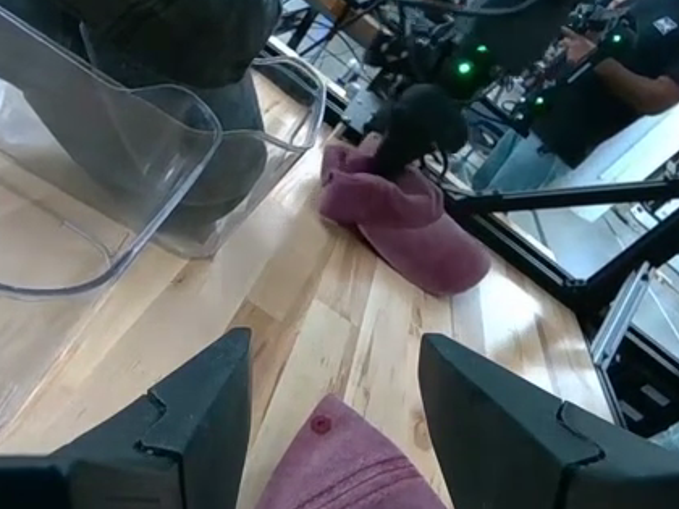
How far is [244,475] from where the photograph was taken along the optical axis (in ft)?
0.827

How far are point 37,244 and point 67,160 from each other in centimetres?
6.2

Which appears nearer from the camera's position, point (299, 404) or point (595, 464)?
point (595, 464)

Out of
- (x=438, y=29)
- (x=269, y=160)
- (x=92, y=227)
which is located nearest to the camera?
(x=92, y=227)

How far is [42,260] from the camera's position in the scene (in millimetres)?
266

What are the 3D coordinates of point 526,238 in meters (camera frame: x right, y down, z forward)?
(0.272, -0.023, 0.790)

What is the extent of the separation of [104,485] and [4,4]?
12.50 inches

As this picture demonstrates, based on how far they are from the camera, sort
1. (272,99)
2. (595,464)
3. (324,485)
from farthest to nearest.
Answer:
(272,99) → (324,485) → (595,464)

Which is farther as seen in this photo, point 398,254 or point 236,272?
point 398,254

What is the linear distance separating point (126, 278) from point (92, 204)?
0.058m

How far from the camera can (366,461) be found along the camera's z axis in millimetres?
217

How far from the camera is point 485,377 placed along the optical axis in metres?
0.084

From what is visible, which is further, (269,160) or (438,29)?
(438,29)

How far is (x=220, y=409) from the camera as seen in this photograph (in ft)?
0.246

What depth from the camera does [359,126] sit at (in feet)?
2.276

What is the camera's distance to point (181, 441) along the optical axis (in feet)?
0.199

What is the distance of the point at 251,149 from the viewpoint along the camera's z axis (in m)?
0.324

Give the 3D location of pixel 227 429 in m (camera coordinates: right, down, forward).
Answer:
(-0.017, 0.027, 0.079)

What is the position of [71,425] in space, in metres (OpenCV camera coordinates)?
(-0.116, 0.074, 0.216)

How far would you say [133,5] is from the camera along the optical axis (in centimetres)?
24.4

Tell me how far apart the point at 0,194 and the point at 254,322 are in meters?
0.164

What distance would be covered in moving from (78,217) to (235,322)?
0.372 feet

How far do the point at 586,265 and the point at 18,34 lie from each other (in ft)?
2.565
